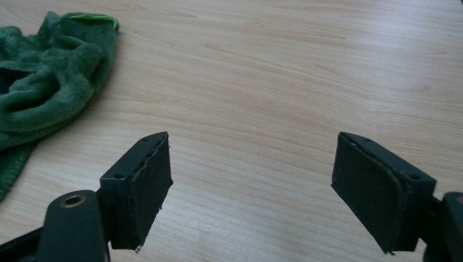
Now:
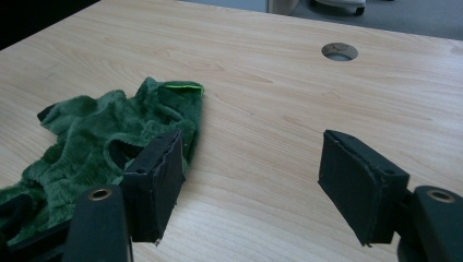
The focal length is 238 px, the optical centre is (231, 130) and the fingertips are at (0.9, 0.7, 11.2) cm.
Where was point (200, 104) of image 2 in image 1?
[113, 36]
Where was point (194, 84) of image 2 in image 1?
[104, 15]
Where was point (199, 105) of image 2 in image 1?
[111, 36]
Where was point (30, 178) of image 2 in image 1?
out of view
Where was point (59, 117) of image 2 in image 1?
out of view
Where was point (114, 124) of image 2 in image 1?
[3, 60]
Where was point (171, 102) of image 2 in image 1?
[76, 31]
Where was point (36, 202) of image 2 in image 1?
out of view
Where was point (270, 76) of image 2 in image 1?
[194, 12]
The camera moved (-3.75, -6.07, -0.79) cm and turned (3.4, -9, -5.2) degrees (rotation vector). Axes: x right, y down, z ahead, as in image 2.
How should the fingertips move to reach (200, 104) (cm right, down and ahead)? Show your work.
Match in image 1: (113, 36)
Lens distortion: small
With the camera's turn undone = (113, 36) rotated by (-3.4, 9, 5.2) degrees = (166, 49)
Shift in y = 49 − 104 = -55 px
Pixels from centre = 49 − 130 = -81 px
Depth = (focal length × move down − pixels from centre × move ahead) / shift = (238 × (-6.07) − (-81) × (-0.79)) / (-55) = (-1444.66 − 63.99) / (-55) = -1508.65 / (-55) = 27.4 cm
Right of the camera = (x − centre x) × depth / focal length = (200 − 231) × 27.4 / 238 = -3.6 cm
Down from the camera = (y − centre y) × depth / focal length = (104 − 130) × 27.4 / 238 = -3.0 cm
Offset = (right, down, depth) − fingertips = (-3.6, -3.0, 27.4) − (0.9, 0.7, 11.2) = (-4.5, -3.7, 16.2) cm
Would closing now pinch that exact spot? no
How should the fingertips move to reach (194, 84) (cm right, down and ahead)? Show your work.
Match in image 1: (104, 15)
Lens distortion: small
With the camera's turn undone = (104, 15) rotated by (-3.4, 9, 5.2) degrees = (160, 30)
Shift in y = 30 − 84 = -54 px
Pixels from centre = 30 − 130 = -100 px
Depth = (focal length × move down − pixels from centre × move ahead) / shift = (238 × (-6.07) − (-100) × (-0.79)) / (-54) = (-1444.66 − 79) / (-54) = -1523.66 / (-54) = 28.2 cm
Right of the camera = (x − centre x) × depth / focal length = (194 − 231) × 28.2 / 238 = -4.4 cm
Down from the camera = (y − centre y) × depth / focal length = (84 − 130) × 28.2 / 238 = -5.5 cm
Offset = (right, down, depth) − fingertips = (-4.4, -5.5, 28.2) − (0.9, 0.7, 11.2) = (-5.3, -6.2, 17.0) cm
Would closing now pinch that exact spot? no
